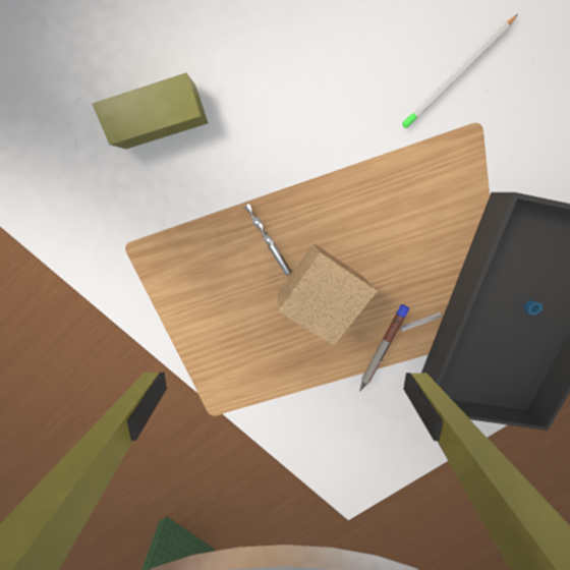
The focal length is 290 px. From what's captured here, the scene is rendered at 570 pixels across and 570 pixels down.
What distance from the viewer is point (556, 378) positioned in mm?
386

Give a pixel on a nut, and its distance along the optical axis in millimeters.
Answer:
(534, 309), 364 millimeters

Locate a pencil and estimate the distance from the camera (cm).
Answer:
(458,72), 28.1 cm

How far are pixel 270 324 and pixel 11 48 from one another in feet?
1.247

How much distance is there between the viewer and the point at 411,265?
1.144ft

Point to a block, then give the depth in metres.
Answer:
[151,112], 0.266 metres

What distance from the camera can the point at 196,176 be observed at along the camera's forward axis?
31.3 cm

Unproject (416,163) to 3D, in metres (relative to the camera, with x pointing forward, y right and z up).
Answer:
(0.313, 0.144, 0.133)

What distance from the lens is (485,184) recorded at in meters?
0.322

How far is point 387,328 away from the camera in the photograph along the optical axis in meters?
0.375

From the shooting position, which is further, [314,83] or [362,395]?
[362,395]

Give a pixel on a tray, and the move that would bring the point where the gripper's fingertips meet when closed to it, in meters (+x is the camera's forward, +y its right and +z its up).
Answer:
[498,335], offset (0.257, 0.282, -0.026)

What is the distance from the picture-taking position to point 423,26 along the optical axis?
275 millimetres

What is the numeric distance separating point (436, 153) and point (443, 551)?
8.955 ft

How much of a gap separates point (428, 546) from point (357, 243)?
2.582 metres

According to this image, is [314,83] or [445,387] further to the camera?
[445,387]

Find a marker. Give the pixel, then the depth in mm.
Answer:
(384, 345), 370 mm

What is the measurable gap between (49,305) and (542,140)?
5.744ft

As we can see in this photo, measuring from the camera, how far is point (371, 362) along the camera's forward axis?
0.383 meters

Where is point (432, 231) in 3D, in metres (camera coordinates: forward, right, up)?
(0.337, 0.173, 0.063)

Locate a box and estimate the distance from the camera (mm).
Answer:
[324, 294], 296 mm

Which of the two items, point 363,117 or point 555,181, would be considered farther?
point 555,181

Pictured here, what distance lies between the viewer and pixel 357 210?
0.327 m
